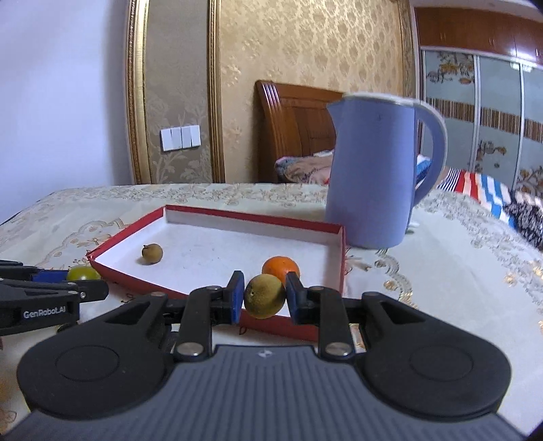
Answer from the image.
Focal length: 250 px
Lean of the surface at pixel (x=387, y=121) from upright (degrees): 4
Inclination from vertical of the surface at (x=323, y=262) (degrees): 86
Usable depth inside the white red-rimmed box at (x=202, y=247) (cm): 3.2
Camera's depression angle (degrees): 26
